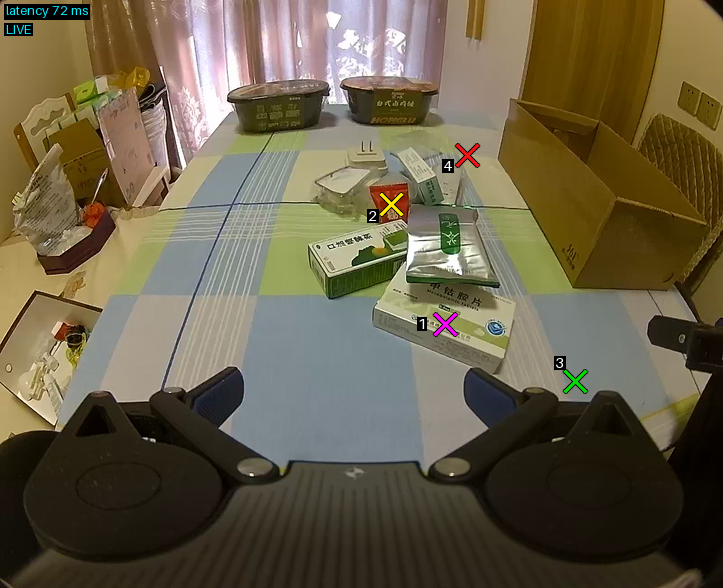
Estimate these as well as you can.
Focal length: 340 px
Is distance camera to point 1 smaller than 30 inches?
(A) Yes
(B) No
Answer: (A) Yes
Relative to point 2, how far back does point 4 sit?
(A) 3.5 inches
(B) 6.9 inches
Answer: (B) 6.9 inches
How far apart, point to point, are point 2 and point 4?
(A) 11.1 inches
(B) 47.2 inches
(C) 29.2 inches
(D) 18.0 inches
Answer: (A) 11.1 inches
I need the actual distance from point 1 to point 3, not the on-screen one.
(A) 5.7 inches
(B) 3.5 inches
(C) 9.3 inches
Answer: (A) 5.7 inches
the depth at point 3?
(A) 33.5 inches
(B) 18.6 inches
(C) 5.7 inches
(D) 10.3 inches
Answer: (D) 10.3 inches
